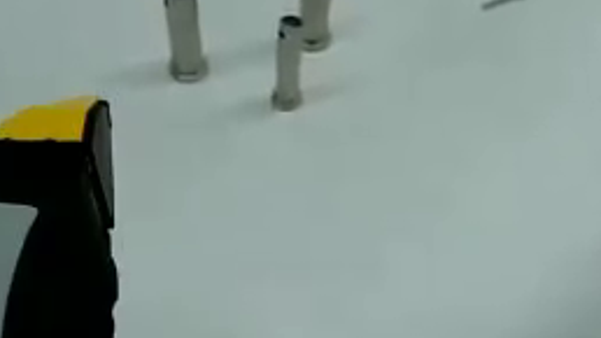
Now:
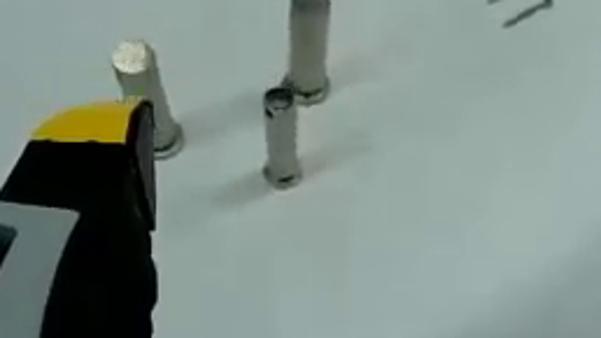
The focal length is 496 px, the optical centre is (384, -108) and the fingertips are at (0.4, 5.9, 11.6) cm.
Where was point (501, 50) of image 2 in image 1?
[477, 29]
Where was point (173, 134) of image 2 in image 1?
[199, 64]
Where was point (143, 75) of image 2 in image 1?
[184, 5]
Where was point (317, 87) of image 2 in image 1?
[319, 37]
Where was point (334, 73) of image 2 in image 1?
[334, 27]
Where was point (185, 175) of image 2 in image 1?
[203, 97]
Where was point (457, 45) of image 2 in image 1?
[438, 21]
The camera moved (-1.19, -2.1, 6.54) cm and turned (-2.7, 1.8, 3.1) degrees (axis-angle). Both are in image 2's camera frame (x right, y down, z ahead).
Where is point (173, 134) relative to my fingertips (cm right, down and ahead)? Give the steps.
Match in image 1: (199, 64)
Lens distortion: too large to triangulate
Depth ≈ 20.6 cm
Right of the camera ≈ -10.3 cm
Down from the camera ≈ 11.8 cm
Offset = (right, down, depth) - fingertips = (-10.3, 11.8, 20.6) - (0.4, 5.9, 11.6) = (-10.7, 5.9, 9.0) cm
Between the fingers? no
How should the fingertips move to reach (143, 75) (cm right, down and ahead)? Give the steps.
Match in image 1: (184, 5)
Lens distortion: too large to triangulate
Depth ≈ 17.7 cm
Right of the camera ≈ -9.9 cm
Down from the camera ≈ 7.6 cm
Offset = (right, down, depth) - fingertips = (-9.9, 7.6, 17.7) - (0.4, 5.9, 11.6) = (-10.3, 1.7, 6.1) cm
Between the fingers? no
